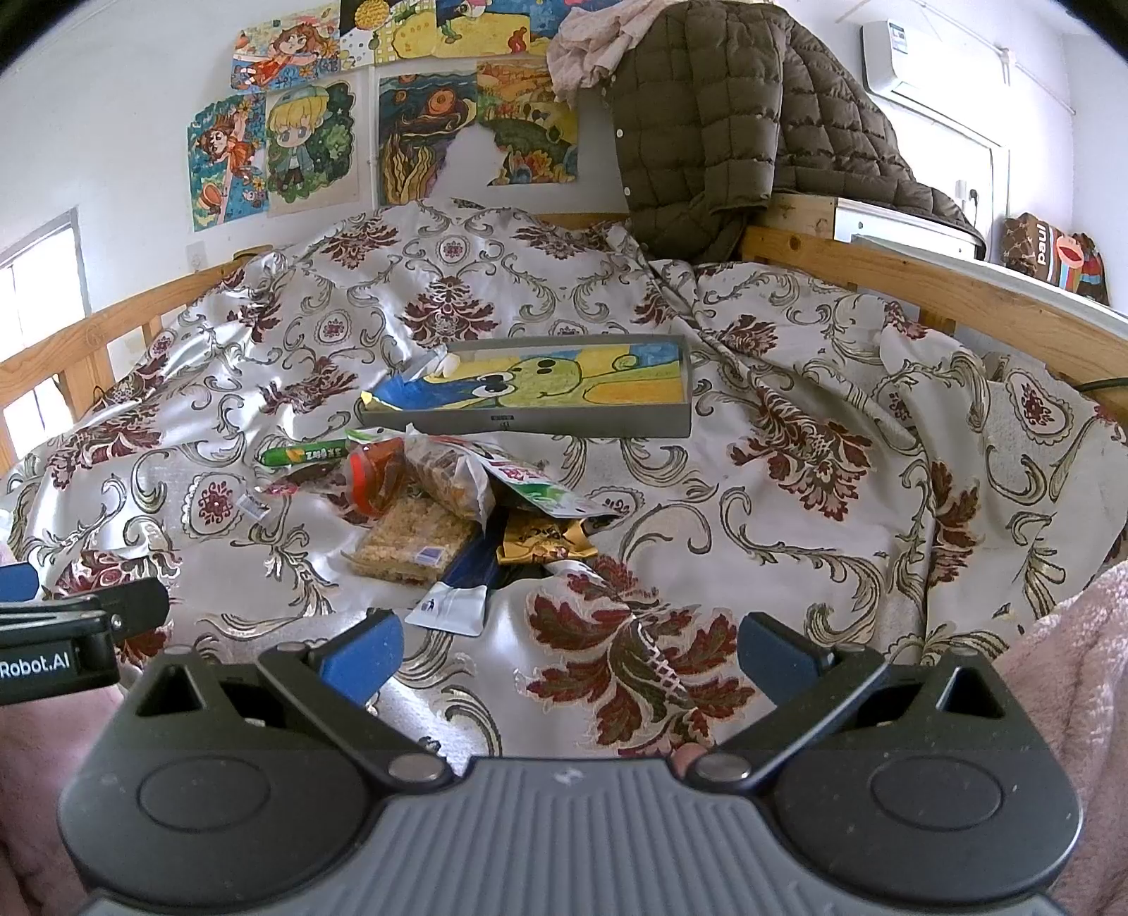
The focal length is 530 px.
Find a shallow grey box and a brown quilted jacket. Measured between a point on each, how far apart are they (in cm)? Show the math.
Shallow grey box: pixel (569, 373), depth: about 67.0 cm
Brown quilted jacket: pixel (734, 106), depth: about 71.4 cm
Gap across the image: about 60.7 cm
Depth gap = 71.4 - 67.0 = 4.4 cm
Total distance = sqrt(gap across the image^2 + depth gap^2) = sqrt(60.7^2 + 4.4^2) = 60.9 cm
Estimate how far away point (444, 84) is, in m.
1.016
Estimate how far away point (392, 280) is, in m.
0.818
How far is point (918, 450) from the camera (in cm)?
38.1
